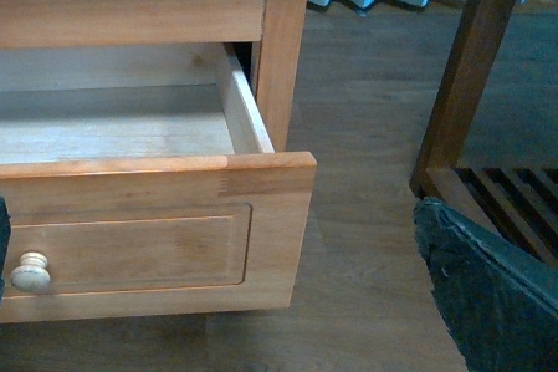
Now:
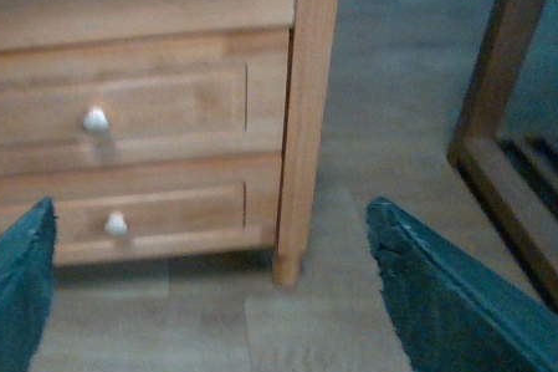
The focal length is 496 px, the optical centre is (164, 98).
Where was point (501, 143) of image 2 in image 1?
[461, 173]
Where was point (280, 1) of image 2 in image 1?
[249, 17]
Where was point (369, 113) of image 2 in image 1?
[337, 139]
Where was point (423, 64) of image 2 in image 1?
[390, 94]
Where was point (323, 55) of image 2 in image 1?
[289, 72]
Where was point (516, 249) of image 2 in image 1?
hidden
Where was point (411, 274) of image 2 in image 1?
on the gripper
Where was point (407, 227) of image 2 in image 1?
on the gripper
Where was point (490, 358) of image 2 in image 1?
on the gripper
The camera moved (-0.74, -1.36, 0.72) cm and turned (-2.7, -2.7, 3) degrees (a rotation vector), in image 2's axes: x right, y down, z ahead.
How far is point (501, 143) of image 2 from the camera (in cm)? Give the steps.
In image 1: (461, 173)
Lens distortion: small
Corrected for the turn = (461, 173) rotated by (2.7, 2.7, -3) degrees = (495, 135)
Disparity in y = 135 − 143 = -8 px, too small to triangulate
Depth by eye ≈ 81.3 cm
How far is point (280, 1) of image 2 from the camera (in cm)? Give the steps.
In image 1: (249, 17)
Lens distortion: small
Corrected for the turn = (249, 17) rotated by (2.7, 2.7, -3) degrees = (269, -13)
Disparity in y = -13 − 1 = -14 px
Pixels from centre = -13 − 98 = -111 px
Depth = (focal length × move down − pixels from centre × move ahead) / disparity = (496 × (-1.36) − (-111) × 0.72) / (-14) = (-674.56 − (-79.92)) / (-14) = -594.64 / (-14) = 42.5 cm
